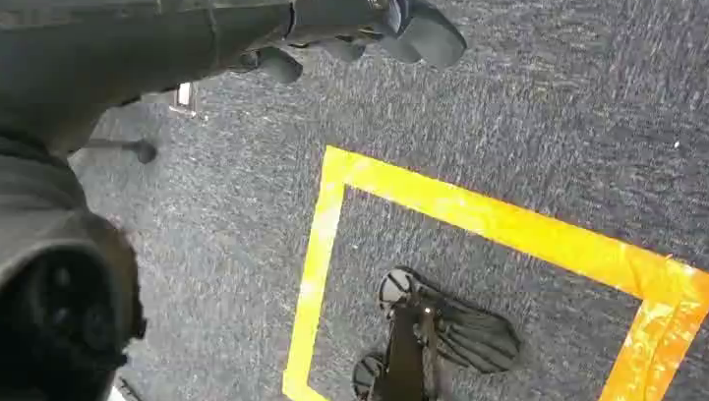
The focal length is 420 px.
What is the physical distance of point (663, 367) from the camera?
50.8 cm

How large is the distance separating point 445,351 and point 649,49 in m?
0.490

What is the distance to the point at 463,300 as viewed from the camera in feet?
2.142

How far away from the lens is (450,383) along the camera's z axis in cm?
68.3

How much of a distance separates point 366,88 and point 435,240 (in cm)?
27.9

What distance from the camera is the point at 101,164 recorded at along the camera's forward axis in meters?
1.357

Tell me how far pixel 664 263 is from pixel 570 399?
228mm

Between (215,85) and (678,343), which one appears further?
(215,85)

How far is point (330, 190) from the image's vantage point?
0.792 meters

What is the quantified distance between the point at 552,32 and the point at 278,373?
858 millimetres

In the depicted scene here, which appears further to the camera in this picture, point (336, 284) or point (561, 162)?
point (336, 284)

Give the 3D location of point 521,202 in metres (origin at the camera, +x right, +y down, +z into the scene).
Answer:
(0.233, 0.003, 0.585)

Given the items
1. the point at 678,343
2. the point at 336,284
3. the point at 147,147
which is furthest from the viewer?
the point at 147,147

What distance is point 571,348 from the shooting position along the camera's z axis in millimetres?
569

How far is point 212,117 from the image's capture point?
0.991 meters

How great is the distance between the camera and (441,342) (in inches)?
25.91

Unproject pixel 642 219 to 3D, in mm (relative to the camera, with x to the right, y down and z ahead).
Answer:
(349, 23, 503)

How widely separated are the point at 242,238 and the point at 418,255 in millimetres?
461

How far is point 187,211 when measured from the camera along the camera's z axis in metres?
1.105

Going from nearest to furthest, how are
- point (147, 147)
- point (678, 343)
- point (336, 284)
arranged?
point (678, 343) → point (336, 284) → point (147, 147)

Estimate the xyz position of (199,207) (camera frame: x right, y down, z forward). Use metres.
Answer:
(-0.394, 0.019, 1.070)

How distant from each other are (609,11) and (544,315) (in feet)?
1.313
